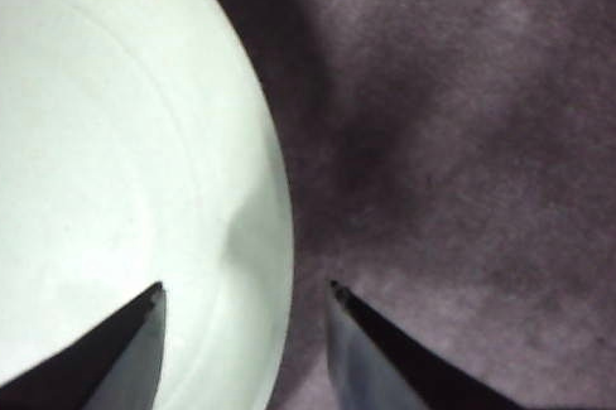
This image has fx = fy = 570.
end effector lateral offset to the green plate at x=30, y=164:
6.6 cm left
the green plate at x=30, y=164 vertical misalignment, end effector frame:
1.7 cm up
remaining fingertip advance to the green plate at x=30, y=164:
5.4 cm
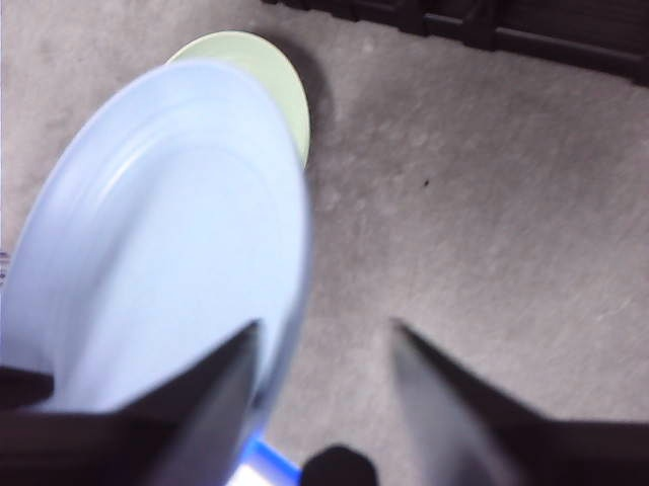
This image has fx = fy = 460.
end effector lateral offset to the blue plate at x=152, y=232:
8.1 cm left
the blue plate at x=152, y=232 vertical misalignment, end effector frame:
0.2 cm up
remaining fingertip advance to the blue plate at x=152, y=232:
8.8 cm
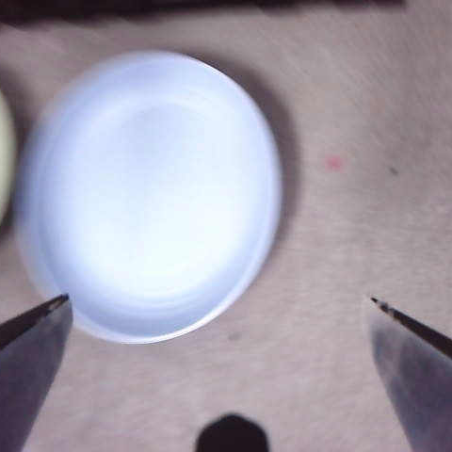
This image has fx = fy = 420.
end effector lateral offset to the blue plate at x=149, y=193:
6.0 cm left
remaining fingertip advance to the blue plate at x=149, y=193:
20.5 cm
